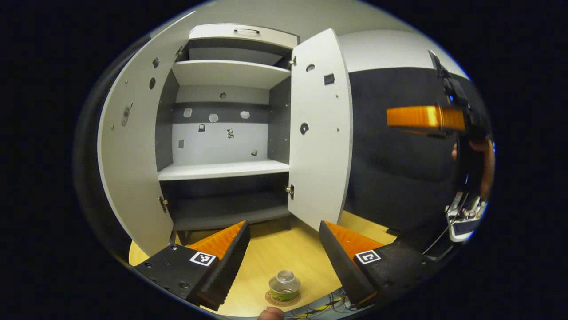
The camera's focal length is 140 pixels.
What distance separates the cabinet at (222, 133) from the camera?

Estimated at 624 mm.

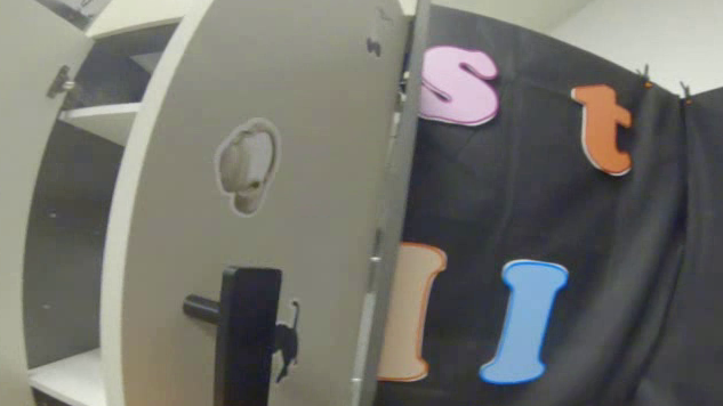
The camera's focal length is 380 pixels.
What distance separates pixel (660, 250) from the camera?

Estimated at 645 mm.

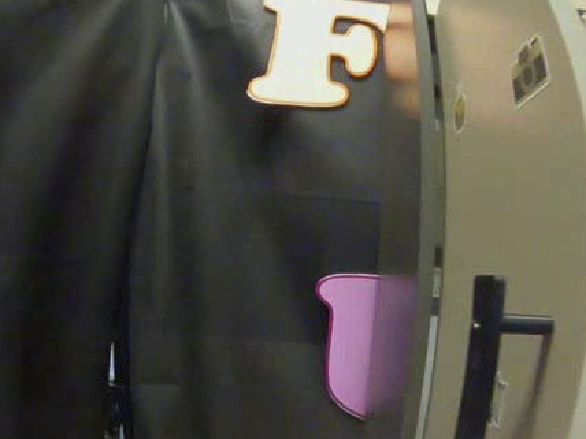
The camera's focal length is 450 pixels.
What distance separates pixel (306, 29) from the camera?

Estimated at 779 mm.

